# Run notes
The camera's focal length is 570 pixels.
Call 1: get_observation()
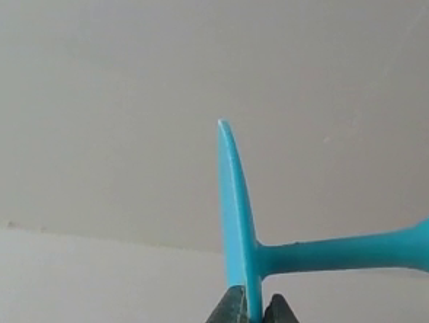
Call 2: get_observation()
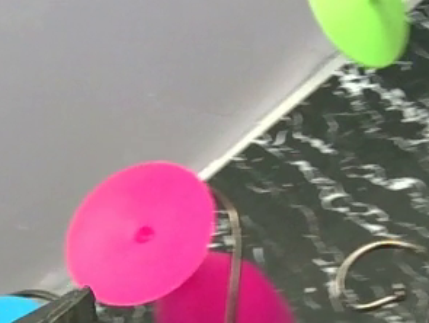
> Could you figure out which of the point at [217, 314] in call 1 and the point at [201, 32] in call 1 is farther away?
Measured from the camera, the farther of the point at [217, 314] in call 1 and the point at [201, 32] in call 1 is the point at [201, 32] in call 1.
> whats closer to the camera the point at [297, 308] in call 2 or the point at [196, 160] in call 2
The point at [297, 308] in call 2 and the point at [196, 160] in call 2 differ in depth, and the closer of them is the point at [297, 308] in call 2.
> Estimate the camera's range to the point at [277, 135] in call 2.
The scene depth at the point at [277, 135] in call 2 is 705 mm.
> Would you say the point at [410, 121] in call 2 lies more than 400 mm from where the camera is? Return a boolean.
True
